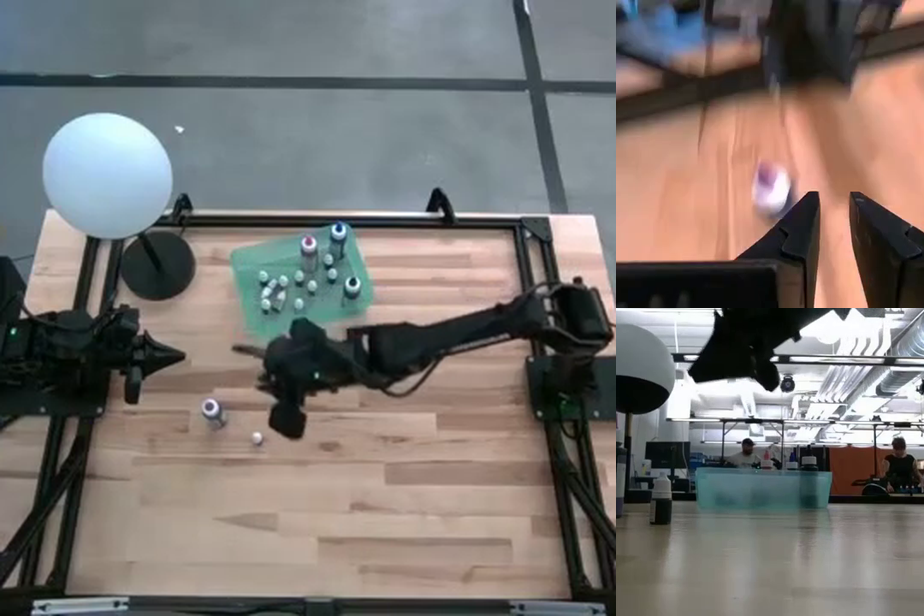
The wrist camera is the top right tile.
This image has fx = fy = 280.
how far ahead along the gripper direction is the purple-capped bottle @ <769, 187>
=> The purple-capped bottle @ <769, 187>: 97mm.
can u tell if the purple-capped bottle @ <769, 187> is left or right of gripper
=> I'd say left.
